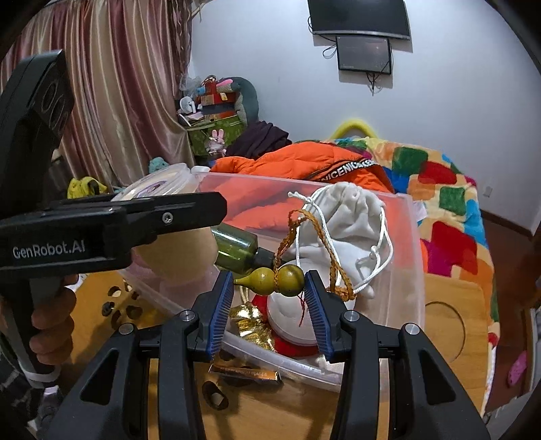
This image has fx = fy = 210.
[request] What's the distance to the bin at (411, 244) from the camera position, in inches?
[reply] 4.7 in.
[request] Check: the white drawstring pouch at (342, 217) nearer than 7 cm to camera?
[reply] No.
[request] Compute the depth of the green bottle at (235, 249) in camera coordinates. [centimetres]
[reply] 18.5 cm.
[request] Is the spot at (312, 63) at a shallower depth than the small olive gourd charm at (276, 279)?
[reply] No.
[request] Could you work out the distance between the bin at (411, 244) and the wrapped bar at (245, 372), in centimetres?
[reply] 14.1 cm.
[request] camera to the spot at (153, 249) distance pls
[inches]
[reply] 4.2 in.
